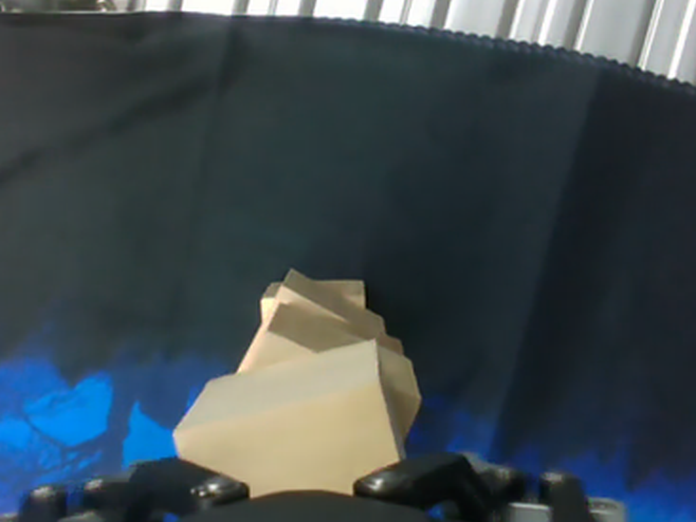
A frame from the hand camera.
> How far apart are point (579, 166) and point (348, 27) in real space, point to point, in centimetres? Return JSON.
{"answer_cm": 16.4}
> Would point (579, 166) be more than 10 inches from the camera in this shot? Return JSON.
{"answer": true}
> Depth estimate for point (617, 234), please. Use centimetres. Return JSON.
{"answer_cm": 53.0}
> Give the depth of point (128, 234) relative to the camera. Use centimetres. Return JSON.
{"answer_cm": 53.7}
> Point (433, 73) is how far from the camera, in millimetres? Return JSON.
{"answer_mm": 520}
